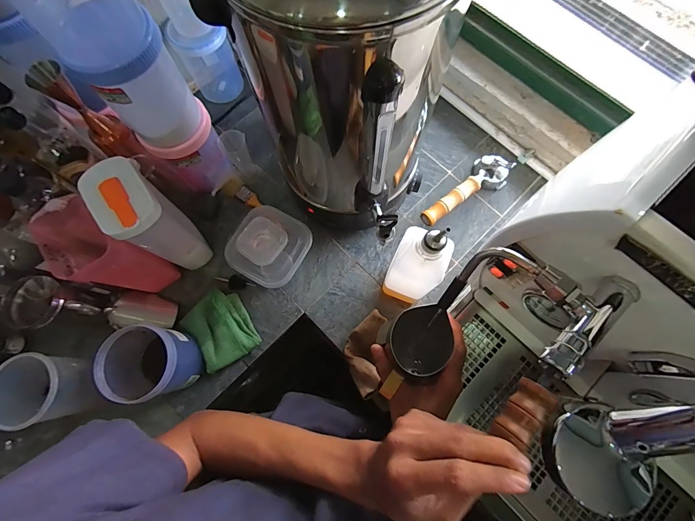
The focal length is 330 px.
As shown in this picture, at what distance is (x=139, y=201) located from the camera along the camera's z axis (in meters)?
0.48

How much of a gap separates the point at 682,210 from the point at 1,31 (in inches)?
30.74

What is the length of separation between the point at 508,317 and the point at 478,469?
0.30m

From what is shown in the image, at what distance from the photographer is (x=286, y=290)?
0.68m

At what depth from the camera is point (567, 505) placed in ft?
1.43

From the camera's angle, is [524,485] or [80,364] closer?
[524,485]

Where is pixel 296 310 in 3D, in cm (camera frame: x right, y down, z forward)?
(-10.4, 10.1, 67.0)

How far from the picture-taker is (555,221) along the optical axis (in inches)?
11.89

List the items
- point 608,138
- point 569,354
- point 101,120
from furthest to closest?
point 101,120 > point 608,138 > point 569,354

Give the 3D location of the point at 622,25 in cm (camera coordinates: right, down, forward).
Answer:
(45.4, -38.7, 54.5)

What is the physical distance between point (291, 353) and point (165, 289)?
887mm

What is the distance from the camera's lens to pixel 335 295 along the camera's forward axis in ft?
2.22

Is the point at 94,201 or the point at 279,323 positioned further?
the point at 279,323

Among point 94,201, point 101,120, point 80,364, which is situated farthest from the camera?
point 101,120

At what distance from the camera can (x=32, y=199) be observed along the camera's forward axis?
1.613 ft

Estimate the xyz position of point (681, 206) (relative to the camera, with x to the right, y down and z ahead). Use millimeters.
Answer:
(251, -41, 248)

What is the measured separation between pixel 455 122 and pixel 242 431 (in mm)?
746

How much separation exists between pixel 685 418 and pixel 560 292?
13.9 cm

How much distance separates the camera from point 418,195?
2.409 feet

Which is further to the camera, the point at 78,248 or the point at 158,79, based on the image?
the point at 78,248

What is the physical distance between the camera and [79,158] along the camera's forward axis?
0.57 metres

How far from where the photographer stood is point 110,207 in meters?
0.47

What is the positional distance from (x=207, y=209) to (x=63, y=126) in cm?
26.9
